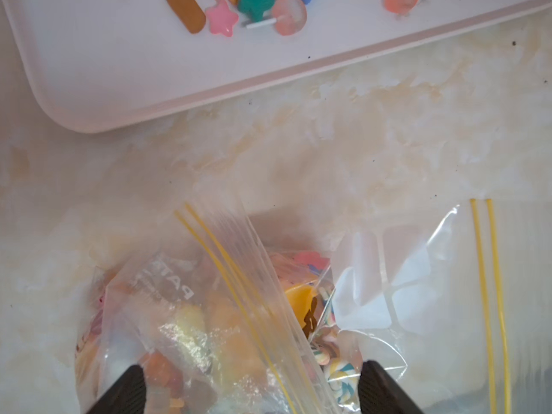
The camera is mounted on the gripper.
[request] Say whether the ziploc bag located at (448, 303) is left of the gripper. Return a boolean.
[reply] False
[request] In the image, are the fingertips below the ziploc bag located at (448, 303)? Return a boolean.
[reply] True.
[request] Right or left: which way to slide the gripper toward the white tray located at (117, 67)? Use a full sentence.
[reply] Horizontally, the white tray located at (117, 67) is offset from the gripper to the left.
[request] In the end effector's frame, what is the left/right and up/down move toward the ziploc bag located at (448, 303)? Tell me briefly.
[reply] Shift 16.6 cm right and 8.1 cm down.
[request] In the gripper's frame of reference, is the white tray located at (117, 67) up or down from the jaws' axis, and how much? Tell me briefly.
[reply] It's 8.3 cm up.
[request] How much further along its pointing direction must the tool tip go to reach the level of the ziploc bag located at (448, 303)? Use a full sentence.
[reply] In the gripper's forward direction, the gap from the tips to the ziploc bag located at (448, 303) measures 11.8 cm.
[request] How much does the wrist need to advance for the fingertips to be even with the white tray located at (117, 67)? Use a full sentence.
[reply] Measured along the approach axis, the fingertips are short of the white tray located at (117, 67) by 15.5 cm.
